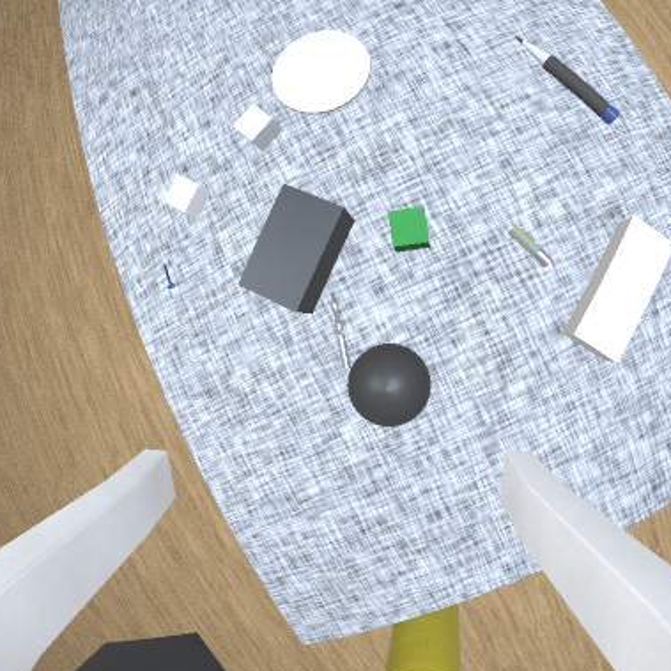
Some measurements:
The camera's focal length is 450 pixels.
Should the end effector go left or right so it's aligned with the block at pixel column 257, row 126?
Answer:
left
Lining up with the battery at pixel column 530, row 245 — what's the left/right and up/down move for the gripper, in metres? Use signs: + is left and up.
Answer:
(-0.149, 0.077)
Would the hand remain short of the block at pixel column 257, row 126 following a 0.7 meters forward move along its axis? (Y/N)
Answer:
N
From the fingertips, how far forward (along the gripper axis) is the block at pixel column 296, row 250, in metres?
Answer:
0.237
is the block at pixel column 620, row 289 more right than the gripper fingers
(Y/N)
Answer:
Y
Which of the two, the ball at pixel column 388, row 385 or the drill bit at pixel column 340, row 333, is closer to the fingers of the gripper?
Answer:
ball
